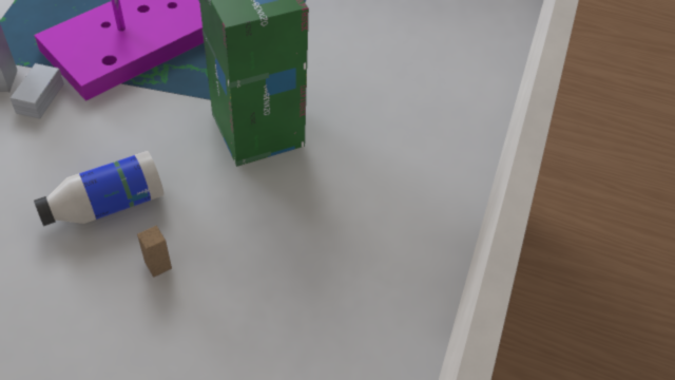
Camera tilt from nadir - 38 degrees
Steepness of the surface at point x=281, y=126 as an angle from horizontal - 90 degrees
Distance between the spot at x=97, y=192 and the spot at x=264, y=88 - 209 mm
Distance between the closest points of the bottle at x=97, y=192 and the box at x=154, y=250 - 61 mm
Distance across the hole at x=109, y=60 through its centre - 19 mm
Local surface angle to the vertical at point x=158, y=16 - 90 degrees
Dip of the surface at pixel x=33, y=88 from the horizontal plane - 0 degrees
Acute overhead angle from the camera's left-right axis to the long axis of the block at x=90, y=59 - 41 degrees
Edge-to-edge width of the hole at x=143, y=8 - 16 mm
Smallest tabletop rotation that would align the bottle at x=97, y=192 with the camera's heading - 59 degrees
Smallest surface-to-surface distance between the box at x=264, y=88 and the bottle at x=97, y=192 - 93 mm
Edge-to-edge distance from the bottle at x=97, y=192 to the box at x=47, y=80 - 135 mm
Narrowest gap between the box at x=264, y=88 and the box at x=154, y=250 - 142 mm
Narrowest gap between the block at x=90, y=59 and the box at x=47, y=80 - 5 mm
